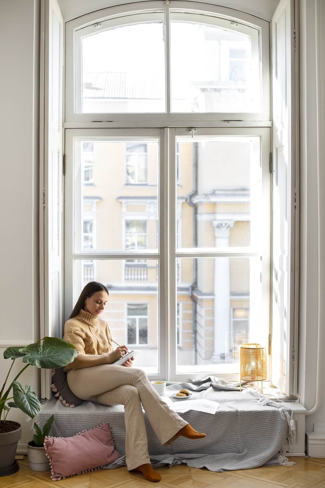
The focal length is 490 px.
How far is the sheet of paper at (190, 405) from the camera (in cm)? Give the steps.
Edge pixels: (162, 399), (218, 403)
Actual size ≈ 34.2 cm
Apparent size = √((218 - 162)² + (403 - 399)²) = 56 px
Depth = focal length × actual size / apparent size = 490 × 34.2 / 56 = 299.2 cm
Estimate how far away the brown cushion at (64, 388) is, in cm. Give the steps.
Edge pixels: (52, 370), (75, 407)
Actual size ≈ 27.0 cm
Apparent size = √((75 - 52)² + (407 - 370)²) = 44 px
Depth = focal length × actual size / apparent size = 490 × 27.0 / 44 = 300.7 cm
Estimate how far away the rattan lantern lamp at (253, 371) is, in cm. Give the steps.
Edge pixels: (262, 346), (262, 392)
Actual size ≈ 30.7 cm
Apparent size = 392 - 346 = 46 px
Depth = focal length × actual size / apparent size = 490 × 30.7 / 46 = 327.0 cm
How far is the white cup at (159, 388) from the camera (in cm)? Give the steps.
Edge pixels: (160, 380), (160, 396)
Actual size ≈ 10.0 cm
Apparent size = 396 - 380 = 16 px
Depth = focal length × actual size / apparent size = 490 × 10.0 / 16 = 306.2 cm
